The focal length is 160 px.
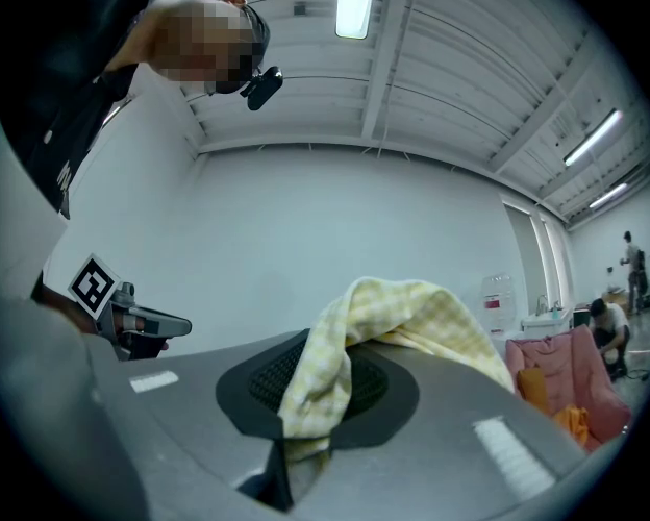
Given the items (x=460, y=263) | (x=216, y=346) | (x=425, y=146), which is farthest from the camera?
(x=425, y=146)

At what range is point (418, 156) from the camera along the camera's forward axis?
149.8 cm

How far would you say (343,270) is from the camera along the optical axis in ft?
3.72

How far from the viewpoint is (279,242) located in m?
1.19

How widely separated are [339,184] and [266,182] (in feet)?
2.27

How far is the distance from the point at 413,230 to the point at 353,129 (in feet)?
3.83

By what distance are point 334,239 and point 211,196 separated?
1315 millimetres

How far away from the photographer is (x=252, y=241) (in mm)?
1195

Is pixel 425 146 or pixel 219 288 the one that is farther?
pixel 425 146

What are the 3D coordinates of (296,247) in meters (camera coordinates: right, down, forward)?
(-0.218, -0.099, 1.182)

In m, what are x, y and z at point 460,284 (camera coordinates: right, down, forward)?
(1.167, 0.219, 1.099)

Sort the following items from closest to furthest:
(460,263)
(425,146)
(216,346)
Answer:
(216,346)
(460,263)
(425,146)

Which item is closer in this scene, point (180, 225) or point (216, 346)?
point (216, 346)

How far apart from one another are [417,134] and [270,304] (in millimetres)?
2194

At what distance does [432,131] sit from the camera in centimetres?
119.6

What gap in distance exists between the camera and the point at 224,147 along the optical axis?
1.35 meters

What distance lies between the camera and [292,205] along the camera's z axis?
4.213 feet

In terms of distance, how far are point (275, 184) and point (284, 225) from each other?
45.8 centimetres

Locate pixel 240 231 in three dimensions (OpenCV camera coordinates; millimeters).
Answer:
(-712, -237, 1217)

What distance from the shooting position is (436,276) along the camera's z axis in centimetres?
112.0

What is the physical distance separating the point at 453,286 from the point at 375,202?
0.99m

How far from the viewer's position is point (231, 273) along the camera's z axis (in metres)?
1.12
